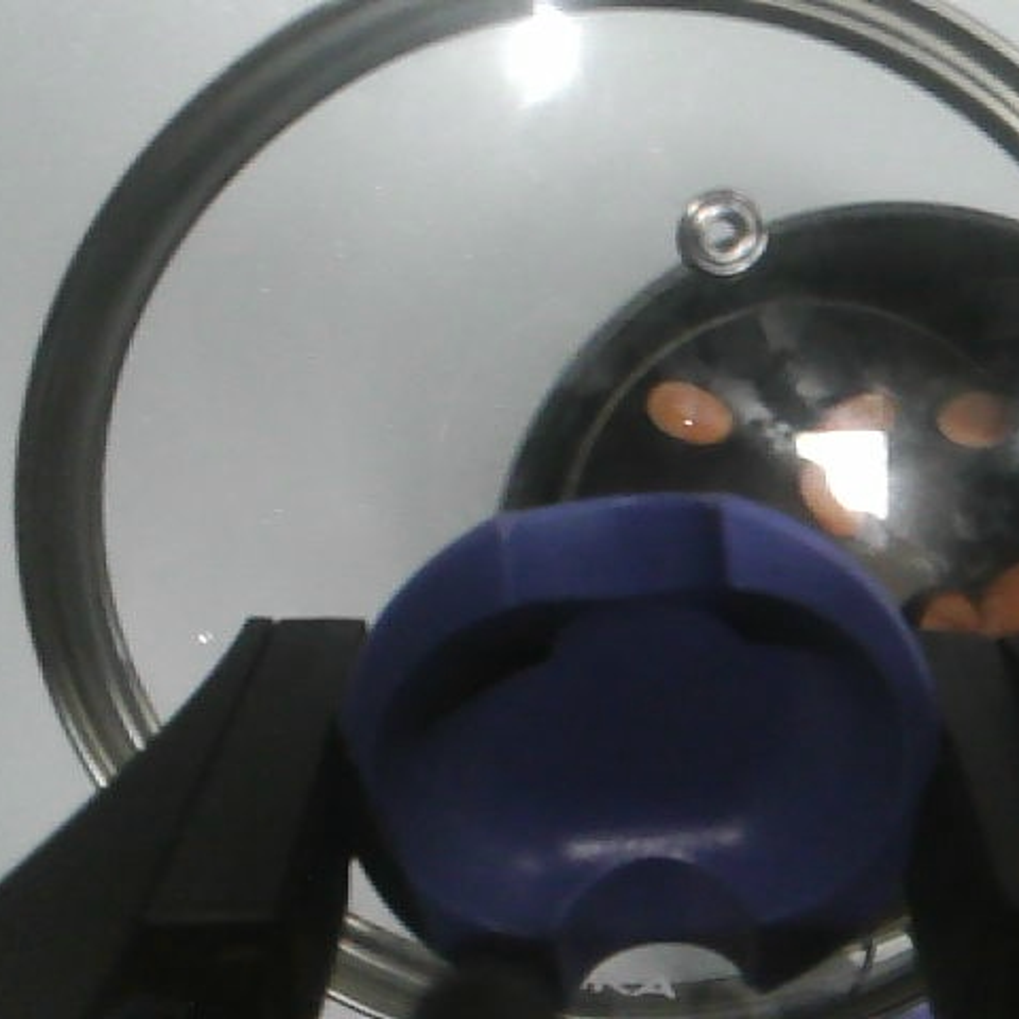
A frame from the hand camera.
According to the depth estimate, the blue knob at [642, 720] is 95 millimetres from the camera.
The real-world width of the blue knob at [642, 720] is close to 53 millimetres.
